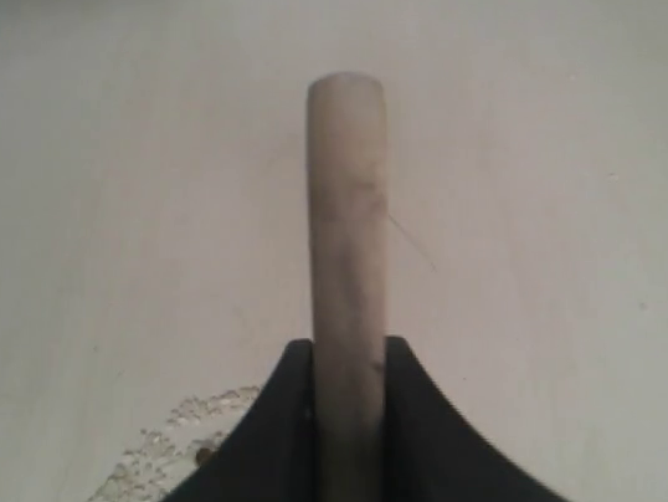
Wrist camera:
At what distance from the camera does the point at (242, 15) appear (cm)? Digits only.
53.0

Pick the farther one: the point at (417, 45) or the point at (241, 368).
point at (417, 45)

Please report the distance between the lens and the point at (585, 235). I need it in cm. Digits only.
36.3

Not the pixel distance, the real one: how far is the point at (29, 109) from the point at (473, 331) (cm)? Digits only.
34.3

